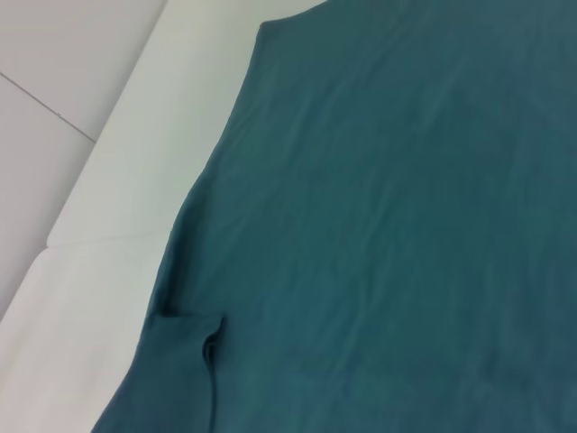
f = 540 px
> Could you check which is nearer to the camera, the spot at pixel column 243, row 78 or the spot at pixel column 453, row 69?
the spot at pixel column 453, row 69
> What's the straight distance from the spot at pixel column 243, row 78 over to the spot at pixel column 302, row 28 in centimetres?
9.8 centimeters
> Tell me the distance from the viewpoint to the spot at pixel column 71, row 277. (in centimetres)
72.1 centimeters
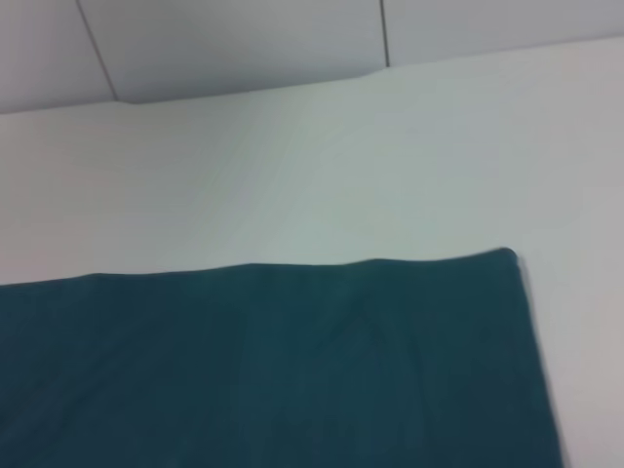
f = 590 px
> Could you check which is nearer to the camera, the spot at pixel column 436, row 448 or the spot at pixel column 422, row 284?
the spot at pixel column 436, row 448
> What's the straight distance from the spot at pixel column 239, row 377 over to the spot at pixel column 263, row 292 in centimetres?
8.7 centimeters
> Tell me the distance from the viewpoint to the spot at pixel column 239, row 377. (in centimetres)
41.0 centimeters
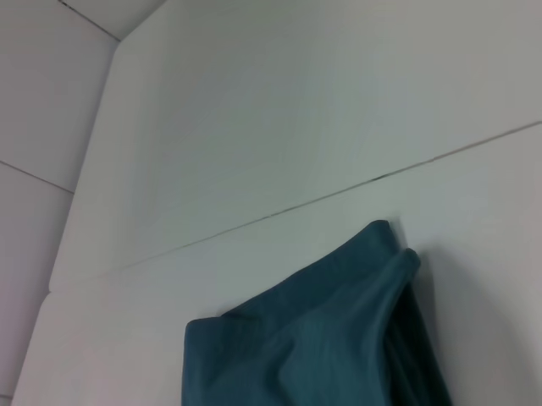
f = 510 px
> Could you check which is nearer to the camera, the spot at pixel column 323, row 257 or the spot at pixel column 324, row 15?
the spot at pixel column 323, row 257
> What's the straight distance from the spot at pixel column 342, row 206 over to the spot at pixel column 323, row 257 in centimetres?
5.2 centimeters
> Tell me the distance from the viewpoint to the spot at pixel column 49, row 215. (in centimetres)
99.3 centimeters
